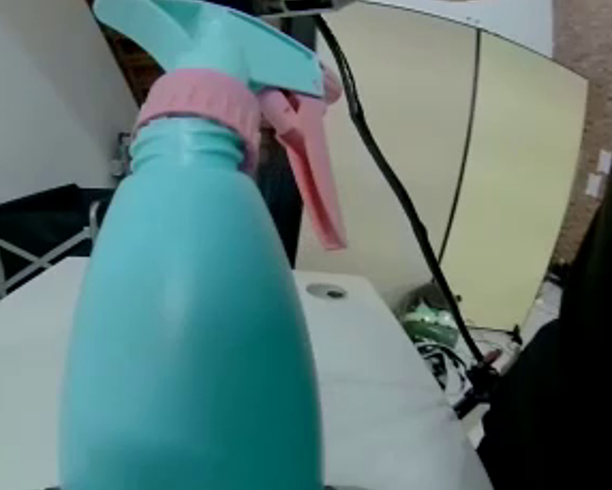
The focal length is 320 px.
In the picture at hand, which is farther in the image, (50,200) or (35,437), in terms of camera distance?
(50,200)

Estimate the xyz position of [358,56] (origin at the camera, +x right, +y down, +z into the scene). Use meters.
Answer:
(0.313, -0.981, 1.731)

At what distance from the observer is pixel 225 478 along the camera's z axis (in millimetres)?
43

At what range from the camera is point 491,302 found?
2.156 m

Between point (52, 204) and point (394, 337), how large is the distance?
1588 millimetres

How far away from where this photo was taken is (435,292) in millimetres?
1921

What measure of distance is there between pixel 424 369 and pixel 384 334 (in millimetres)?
76

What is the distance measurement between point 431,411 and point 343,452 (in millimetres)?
122

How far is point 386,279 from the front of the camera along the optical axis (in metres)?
2.083

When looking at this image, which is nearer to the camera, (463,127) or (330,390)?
(330,390)

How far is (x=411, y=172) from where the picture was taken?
6.299 feet

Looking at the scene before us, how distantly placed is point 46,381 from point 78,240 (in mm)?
861

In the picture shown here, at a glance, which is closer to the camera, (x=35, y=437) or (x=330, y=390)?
(x=35, y=437)

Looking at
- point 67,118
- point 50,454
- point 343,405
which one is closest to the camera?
point 50,454

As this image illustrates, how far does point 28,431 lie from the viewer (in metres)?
0.162

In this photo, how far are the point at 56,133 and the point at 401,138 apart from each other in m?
1.819

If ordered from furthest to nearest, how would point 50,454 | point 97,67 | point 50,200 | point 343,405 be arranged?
point 97,67
point 50,200
point 343,405
point 50,454

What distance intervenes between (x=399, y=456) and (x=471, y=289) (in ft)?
6.972

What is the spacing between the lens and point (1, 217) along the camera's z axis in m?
0.847

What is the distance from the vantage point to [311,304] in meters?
0.486

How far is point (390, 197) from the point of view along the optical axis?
76.57 inches

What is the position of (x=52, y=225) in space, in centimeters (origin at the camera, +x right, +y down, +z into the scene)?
(-84.0, -11.4, 89.5)

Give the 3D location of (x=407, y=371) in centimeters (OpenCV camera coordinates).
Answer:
(12.3, 13.8, 36.7)
